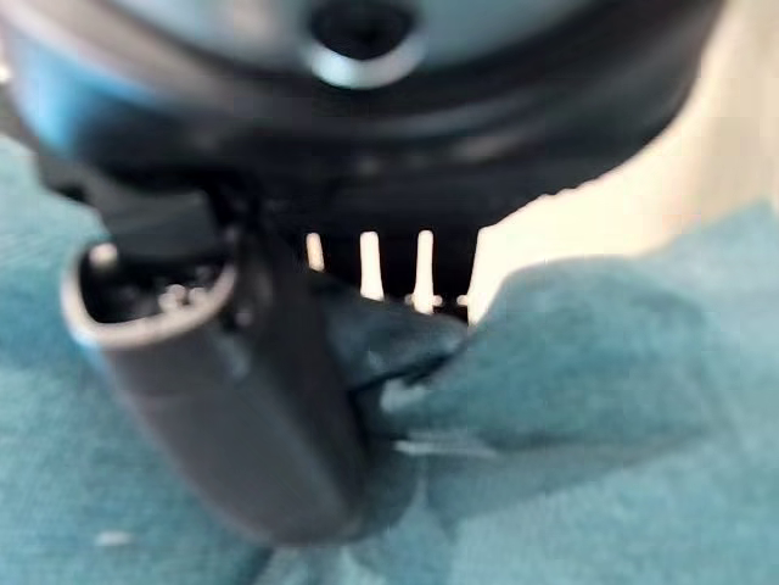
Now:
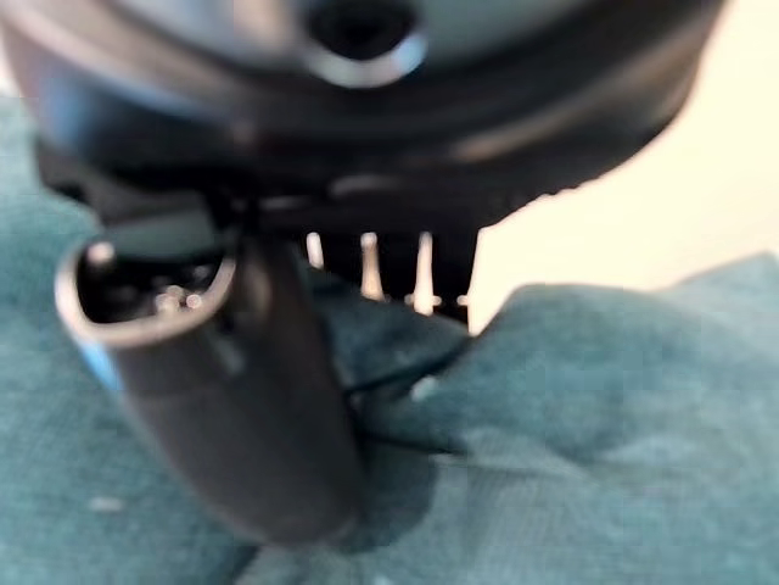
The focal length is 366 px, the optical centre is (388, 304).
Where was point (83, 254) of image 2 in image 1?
on the gripper
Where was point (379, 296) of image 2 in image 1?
moved
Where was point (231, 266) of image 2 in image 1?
moved
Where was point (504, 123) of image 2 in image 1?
on the gripper
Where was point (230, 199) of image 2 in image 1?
on the gripper
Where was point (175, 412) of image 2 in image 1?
on the gripper
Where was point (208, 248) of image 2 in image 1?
on the gripper
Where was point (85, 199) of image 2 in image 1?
on the gripper
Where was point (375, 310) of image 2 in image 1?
moved
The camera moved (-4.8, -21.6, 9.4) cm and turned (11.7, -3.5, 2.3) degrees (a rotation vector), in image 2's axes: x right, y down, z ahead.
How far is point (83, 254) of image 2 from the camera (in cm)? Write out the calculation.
In image 1: it moves with the camera, so can't triangulate
Estimated depth ≈ 6.4 cm
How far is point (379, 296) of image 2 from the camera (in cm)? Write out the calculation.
In image 1: it moved, so can't triangulate
Estimated depth ≈ 11.1 cm
